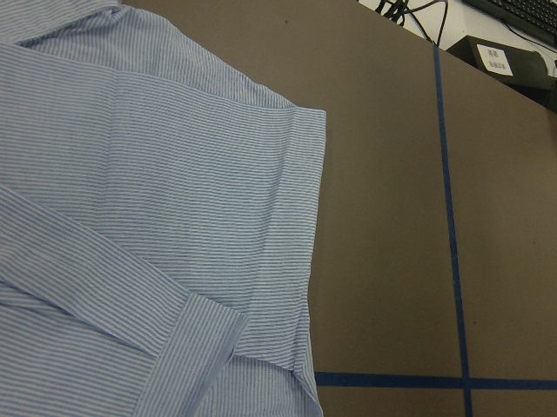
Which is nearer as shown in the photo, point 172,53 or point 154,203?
point 154,203

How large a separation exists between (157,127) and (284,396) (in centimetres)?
21.1

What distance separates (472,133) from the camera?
0.502 m

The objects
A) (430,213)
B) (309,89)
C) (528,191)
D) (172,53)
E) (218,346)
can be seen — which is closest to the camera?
(218,346)

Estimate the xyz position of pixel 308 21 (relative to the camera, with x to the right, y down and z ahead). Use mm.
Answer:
(30, -194, 412)

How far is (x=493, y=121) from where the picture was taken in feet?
1.758

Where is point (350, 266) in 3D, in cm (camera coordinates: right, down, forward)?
(6.1, 4.8, 34.7)

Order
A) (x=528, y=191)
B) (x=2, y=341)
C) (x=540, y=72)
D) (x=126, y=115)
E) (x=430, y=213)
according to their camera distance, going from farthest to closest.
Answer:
1. (x=540, y=72)
2. (x=528, y=191)
3. (x=430, y=213)
4. (x=126, y=115)
5. (x=2, y=341)

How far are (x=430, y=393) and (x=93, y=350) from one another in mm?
276

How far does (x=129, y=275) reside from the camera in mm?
251

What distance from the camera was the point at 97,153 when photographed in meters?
0.267

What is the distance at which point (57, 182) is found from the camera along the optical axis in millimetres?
249

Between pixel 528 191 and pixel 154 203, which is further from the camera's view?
pixel 528 191

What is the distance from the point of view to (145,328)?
24.5 centimetres

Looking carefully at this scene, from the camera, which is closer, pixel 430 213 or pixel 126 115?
pixel 126 115

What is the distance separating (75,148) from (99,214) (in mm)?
46

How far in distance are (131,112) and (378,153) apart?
236mm

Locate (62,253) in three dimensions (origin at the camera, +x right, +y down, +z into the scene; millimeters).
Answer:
(-127, 25, 237)

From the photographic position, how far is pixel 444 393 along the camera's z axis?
35.7 centimetres

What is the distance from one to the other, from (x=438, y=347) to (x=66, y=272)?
1.029ft

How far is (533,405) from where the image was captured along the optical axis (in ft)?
1.351

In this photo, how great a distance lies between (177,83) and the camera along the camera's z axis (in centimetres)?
31.0

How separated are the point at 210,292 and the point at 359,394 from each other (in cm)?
14.5
